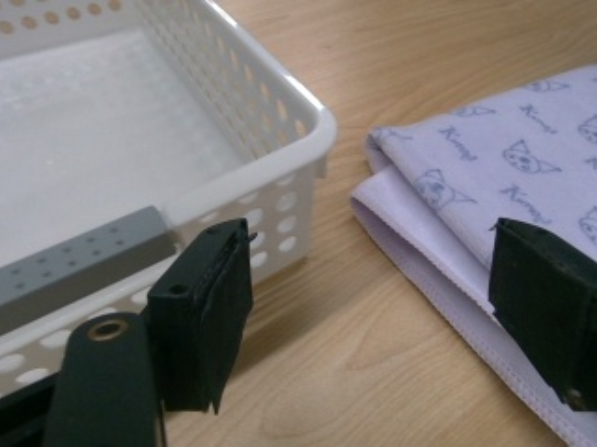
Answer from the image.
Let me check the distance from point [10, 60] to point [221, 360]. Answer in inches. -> Around 13.2 inches, point to point.
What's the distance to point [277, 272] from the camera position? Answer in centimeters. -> It's roughly 20.0 centimeters from the lens.
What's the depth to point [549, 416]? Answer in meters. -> Its depth is about 0.143 meters.
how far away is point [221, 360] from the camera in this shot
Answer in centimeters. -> The depth is 8.0 centimeters.
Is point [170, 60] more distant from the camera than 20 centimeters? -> yes
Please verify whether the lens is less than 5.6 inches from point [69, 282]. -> yes
